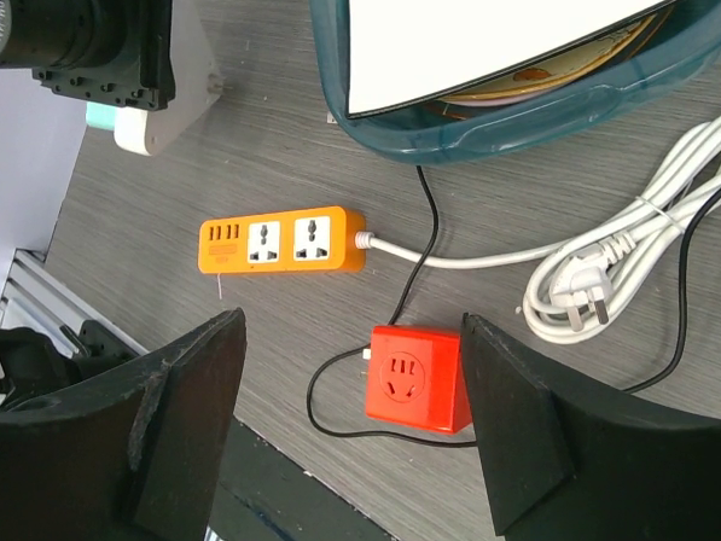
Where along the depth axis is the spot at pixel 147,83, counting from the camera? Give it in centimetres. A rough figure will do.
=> 31 centimetres
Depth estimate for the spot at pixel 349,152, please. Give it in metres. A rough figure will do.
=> 0.40 metres
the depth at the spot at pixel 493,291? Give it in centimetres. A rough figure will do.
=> 33 centimetres
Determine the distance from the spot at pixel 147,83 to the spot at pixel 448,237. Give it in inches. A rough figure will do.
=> 9 inches
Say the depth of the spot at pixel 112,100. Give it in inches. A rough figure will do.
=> 12 inches
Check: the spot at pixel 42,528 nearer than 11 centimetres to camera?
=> yes
